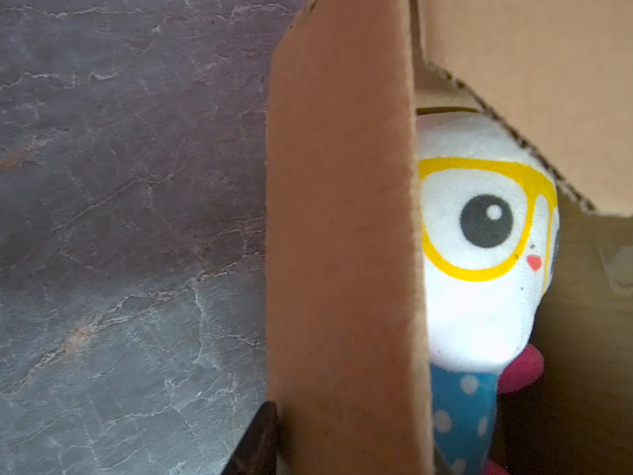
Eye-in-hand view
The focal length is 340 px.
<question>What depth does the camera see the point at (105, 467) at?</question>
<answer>About 190 millimetres.</answer>
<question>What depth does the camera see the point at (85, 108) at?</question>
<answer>About 208 millimetres.</answer>
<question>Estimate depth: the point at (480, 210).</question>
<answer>About 127 millimetres.</answer>
